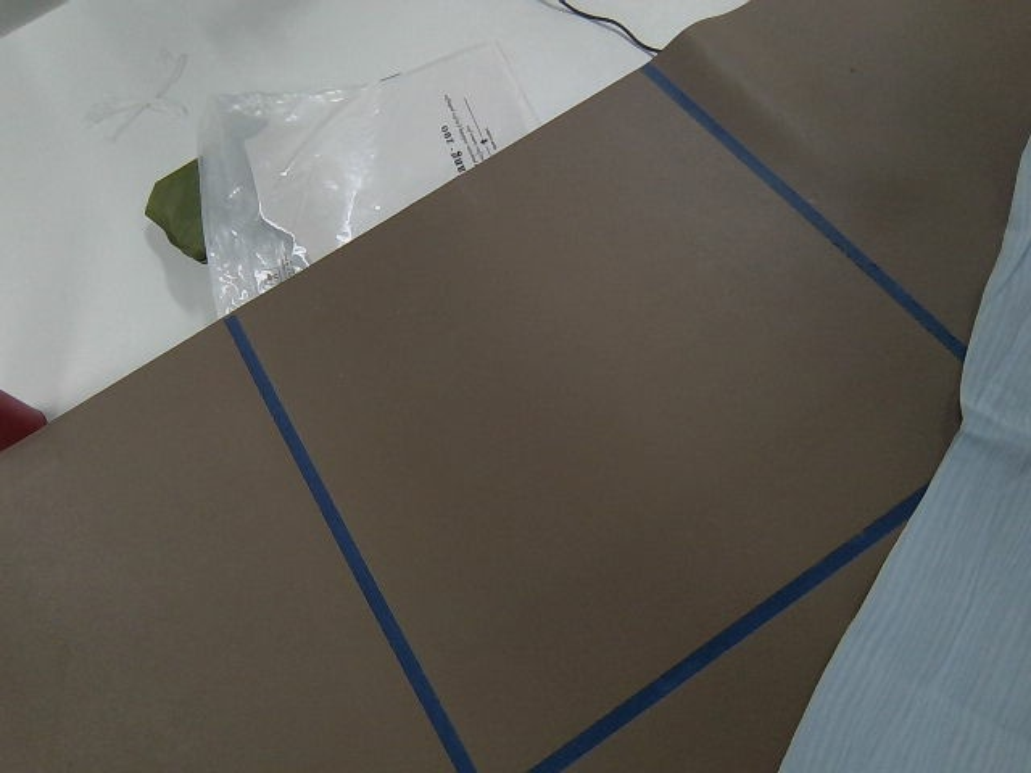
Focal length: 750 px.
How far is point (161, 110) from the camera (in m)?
0.850
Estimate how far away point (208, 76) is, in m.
0.866
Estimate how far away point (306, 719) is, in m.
0.452
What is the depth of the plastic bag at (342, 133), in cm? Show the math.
True size ≈ 35.7 cm
Edge pixels: (203, 216), (491, 45)
Apparent size = √((491 - 203)² + (216 - 45)²) = 335 px
Depth = focal length · true size / apparent size = 750 · 35.7 / 335 = 79.9 cm
